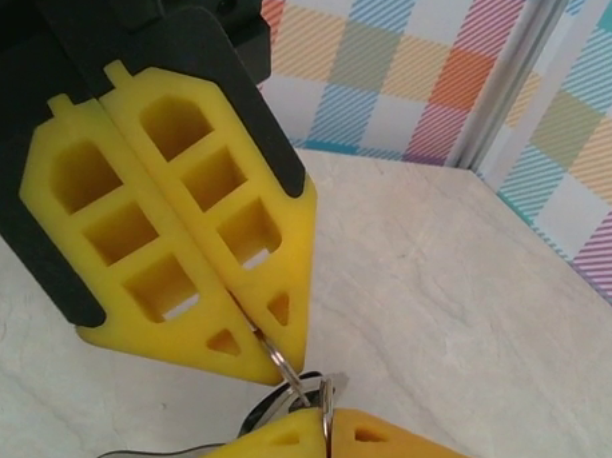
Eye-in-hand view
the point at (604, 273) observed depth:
661 mm.
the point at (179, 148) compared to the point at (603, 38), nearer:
The point at (179, 148).
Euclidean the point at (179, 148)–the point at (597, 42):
756 mm.
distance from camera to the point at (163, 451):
302 mm.
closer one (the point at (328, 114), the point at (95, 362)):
The point at (95, 362).
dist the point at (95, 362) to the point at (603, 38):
716 mm.
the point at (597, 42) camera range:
691 mm.
